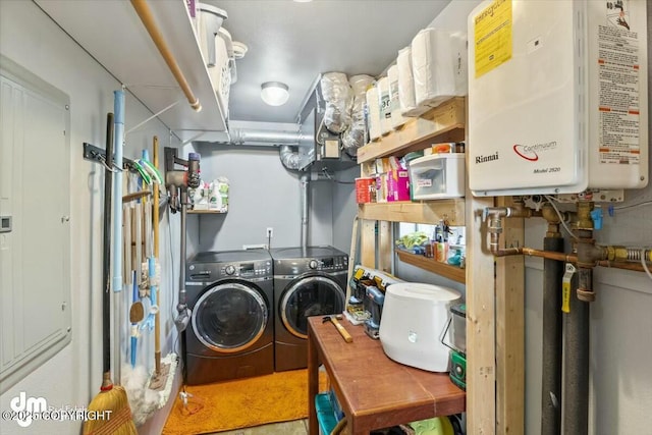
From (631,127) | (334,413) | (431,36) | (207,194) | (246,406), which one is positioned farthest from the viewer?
(207,194)

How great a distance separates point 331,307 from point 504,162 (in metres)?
2.37

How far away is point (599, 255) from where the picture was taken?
2.69ft

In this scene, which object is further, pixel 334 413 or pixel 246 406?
pixel 246 406

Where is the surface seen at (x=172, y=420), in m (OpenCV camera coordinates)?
(-1.11, 1.47, 2.22)

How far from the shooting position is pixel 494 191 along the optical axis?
95 cm

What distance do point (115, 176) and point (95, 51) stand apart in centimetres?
46

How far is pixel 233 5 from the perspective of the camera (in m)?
1.58

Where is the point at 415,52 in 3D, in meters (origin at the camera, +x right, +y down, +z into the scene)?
(0.34, -0.63, 1.16)

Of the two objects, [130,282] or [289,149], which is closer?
[130,282]

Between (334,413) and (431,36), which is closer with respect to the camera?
(431,36)

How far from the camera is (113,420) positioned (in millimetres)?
1159

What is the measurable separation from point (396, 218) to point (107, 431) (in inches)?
58.3

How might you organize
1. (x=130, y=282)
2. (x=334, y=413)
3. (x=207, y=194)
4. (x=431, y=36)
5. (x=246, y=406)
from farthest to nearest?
(x=207, y=194)
(x=246, y=406)
(x=334, y=413)
(x=130, y=282)
(x=431, y=36)

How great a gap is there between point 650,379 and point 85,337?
1757 mm

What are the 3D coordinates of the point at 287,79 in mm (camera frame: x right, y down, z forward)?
(-311, -1119, 2490)

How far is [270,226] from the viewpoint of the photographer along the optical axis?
3.75 metres

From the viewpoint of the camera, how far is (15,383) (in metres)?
0.79

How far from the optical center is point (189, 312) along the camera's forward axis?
8.04ft

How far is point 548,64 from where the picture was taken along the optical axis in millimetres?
751

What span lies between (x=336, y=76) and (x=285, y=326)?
7.18 ft

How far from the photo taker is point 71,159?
1.04 metres

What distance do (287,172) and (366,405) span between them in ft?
9.93
